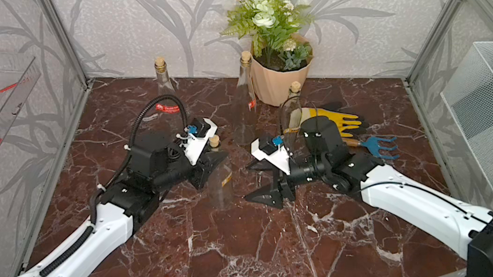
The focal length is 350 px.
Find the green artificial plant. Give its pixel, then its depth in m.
(274, 23), 0.963 m
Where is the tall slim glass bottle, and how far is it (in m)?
(244, 106), 0.950 m
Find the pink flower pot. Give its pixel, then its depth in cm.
(271, 86), 105.7 cm
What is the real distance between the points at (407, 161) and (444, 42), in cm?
41.1
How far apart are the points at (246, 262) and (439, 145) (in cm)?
73.5
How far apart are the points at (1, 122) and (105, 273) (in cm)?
42.3
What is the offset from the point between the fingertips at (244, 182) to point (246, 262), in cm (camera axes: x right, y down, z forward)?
0.9, 21.3, 8.7
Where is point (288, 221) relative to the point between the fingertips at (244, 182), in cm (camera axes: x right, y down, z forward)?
12.0, 13.6, 15.6
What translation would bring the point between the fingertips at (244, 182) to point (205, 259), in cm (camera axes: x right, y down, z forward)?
-9.3, 21.0, 9.5
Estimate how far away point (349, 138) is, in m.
1.061
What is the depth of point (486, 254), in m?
0.418
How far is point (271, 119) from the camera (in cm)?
111.3
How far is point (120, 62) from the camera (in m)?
1.216
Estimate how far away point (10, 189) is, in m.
0.879
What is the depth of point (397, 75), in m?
1.273
